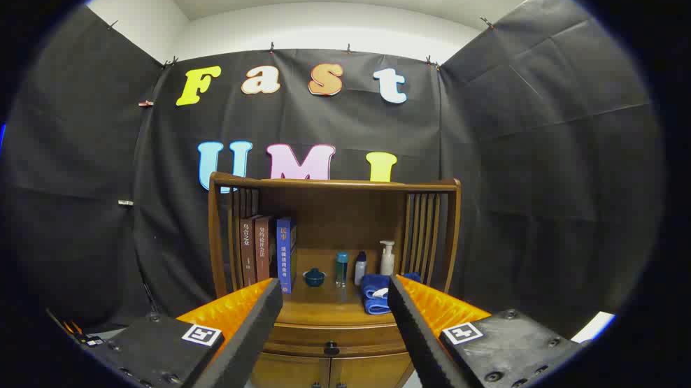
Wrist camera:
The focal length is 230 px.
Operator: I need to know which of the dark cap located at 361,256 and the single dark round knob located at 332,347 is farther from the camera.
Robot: the dark cap
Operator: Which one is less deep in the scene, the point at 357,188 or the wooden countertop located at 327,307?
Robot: the point at 357,188
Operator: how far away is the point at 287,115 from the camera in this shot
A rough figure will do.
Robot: around 111 centimeters
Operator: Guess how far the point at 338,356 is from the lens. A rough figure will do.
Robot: around 43 centimeters
